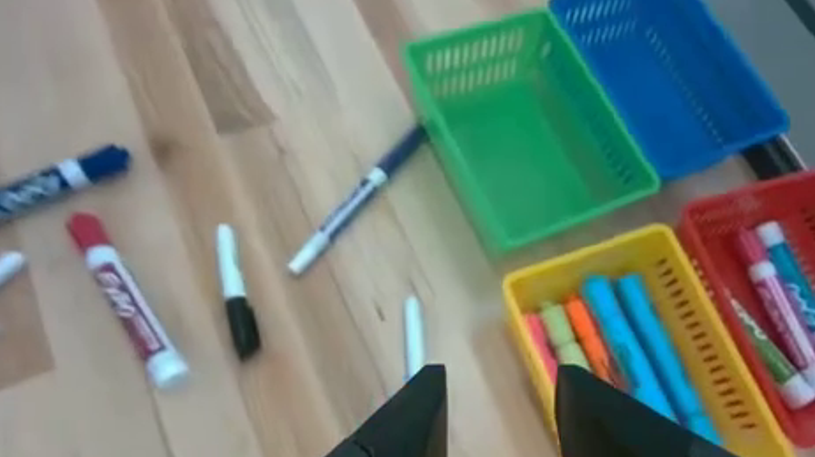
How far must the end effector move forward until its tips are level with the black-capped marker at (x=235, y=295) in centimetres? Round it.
22 cm
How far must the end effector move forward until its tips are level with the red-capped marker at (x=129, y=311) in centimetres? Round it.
20 cm
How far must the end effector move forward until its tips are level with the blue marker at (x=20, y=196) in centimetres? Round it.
24 cm
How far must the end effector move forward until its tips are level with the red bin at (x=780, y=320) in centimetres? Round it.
25 cm
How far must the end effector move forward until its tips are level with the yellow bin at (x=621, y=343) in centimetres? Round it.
21 cm
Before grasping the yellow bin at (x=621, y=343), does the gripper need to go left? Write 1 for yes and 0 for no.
0
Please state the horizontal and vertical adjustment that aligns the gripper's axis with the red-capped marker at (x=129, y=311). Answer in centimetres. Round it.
Left 19 cm and down 7 cm
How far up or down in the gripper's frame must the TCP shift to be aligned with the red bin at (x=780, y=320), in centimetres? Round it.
Down 10 cm
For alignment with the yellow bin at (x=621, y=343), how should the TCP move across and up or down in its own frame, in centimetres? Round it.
Right 9 cm and down 9 cm
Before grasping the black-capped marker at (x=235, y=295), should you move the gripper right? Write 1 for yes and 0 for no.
0
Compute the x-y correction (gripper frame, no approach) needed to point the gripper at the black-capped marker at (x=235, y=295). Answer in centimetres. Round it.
Left 14 cm and down 7 cm
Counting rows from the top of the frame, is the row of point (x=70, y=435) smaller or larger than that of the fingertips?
Larger
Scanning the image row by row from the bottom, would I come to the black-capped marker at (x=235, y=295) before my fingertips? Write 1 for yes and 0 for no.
0
